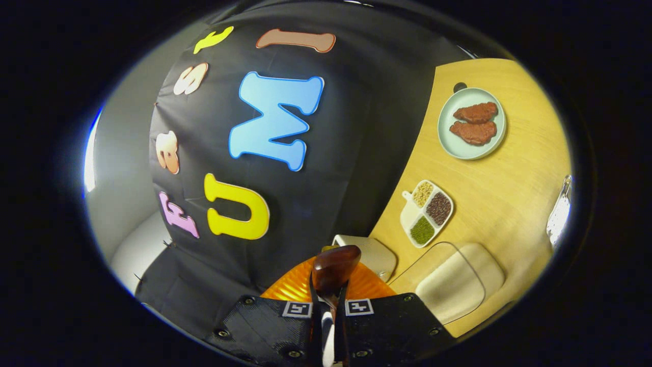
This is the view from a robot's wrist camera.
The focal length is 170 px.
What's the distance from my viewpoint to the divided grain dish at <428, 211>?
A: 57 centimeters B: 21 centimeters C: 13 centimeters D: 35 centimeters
D
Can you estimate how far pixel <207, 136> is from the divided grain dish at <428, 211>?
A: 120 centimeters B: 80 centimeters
B
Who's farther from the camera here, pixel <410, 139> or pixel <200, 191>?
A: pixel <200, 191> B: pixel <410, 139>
A
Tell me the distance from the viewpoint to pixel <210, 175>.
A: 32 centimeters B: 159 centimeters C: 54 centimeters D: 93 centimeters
C
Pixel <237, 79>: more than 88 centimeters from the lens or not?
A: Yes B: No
B
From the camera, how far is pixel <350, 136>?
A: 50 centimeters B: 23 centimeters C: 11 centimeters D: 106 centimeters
A
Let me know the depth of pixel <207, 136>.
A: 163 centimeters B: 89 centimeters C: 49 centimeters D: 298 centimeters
C
